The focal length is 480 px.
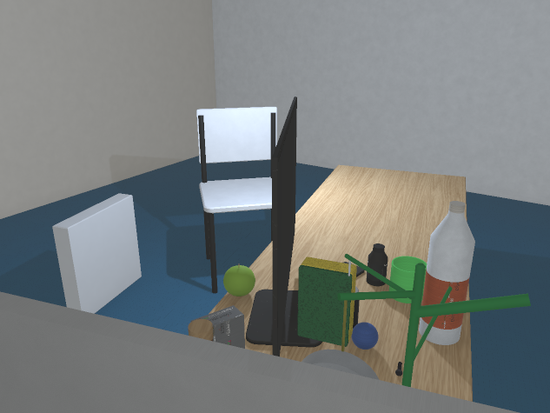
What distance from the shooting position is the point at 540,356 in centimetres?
193.9

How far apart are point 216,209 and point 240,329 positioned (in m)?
1.40

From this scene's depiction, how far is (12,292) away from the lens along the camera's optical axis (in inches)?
94.70

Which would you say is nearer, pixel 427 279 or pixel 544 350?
pixel 427 279

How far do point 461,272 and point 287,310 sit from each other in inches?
16.00

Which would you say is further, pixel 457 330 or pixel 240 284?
pixel 240 284

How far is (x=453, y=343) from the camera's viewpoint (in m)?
1.04

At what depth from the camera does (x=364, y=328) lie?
1003 millimetres

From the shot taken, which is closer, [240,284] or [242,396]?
[242,396]

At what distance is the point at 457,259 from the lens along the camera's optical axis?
0.96m

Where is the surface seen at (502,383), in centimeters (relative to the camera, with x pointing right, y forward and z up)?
(85.3, 179.4, -66.1)

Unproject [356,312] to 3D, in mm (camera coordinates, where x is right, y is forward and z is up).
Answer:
(180, 1056, -234)

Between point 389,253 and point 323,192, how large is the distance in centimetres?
58.3

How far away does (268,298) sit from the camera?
3.920 feet

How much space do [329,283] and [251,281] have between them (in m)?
0.59

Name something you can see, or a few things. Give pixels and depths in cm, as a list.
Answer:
- ball (365,336): 99.4 cm
- monitor (262,297): 119.9 cm
- sponge (324,301): 64.6 cm
- bottle (377,264): 124.8 cm

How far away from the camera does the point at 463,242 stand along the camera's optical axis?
3.137 ft

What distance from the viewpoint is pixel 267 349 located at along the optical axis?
102.5 centimetres
